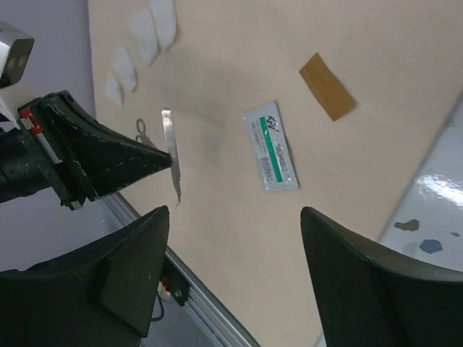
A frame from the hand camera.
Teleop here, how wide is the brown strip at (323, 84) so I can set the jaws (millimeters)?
23 mm

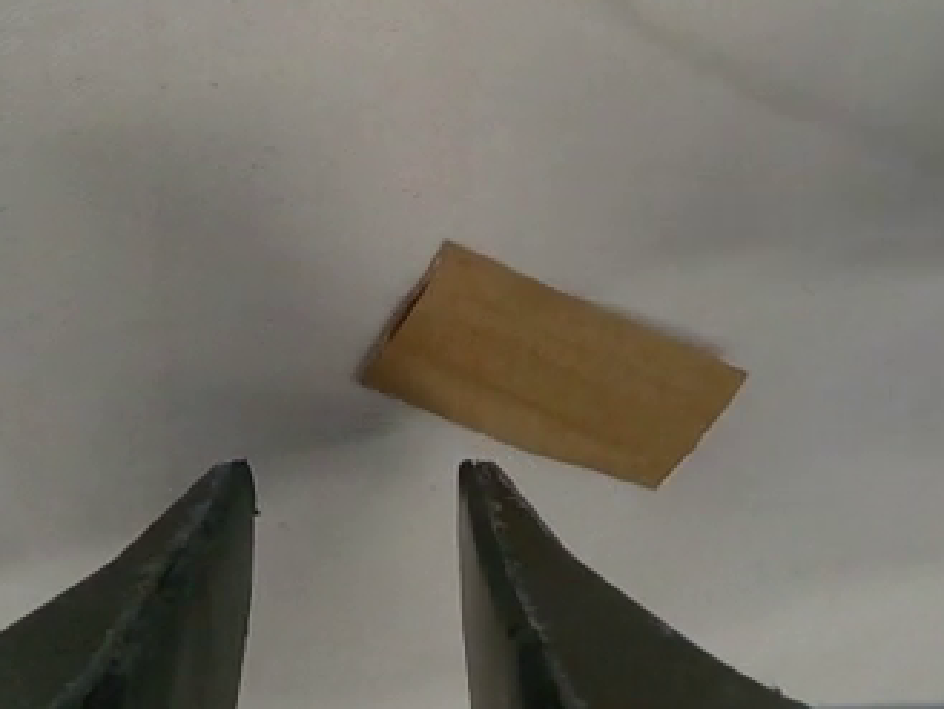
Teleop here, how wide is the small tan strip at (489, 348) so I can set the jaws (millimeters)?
24 mm

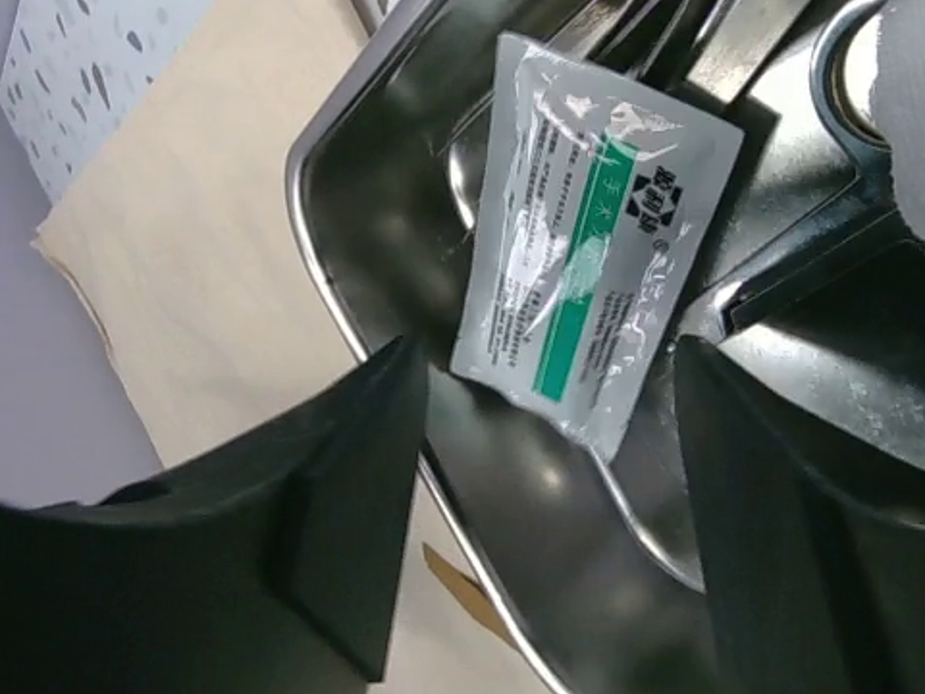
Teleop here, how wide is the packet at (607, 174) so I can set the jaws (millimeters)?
50 mm

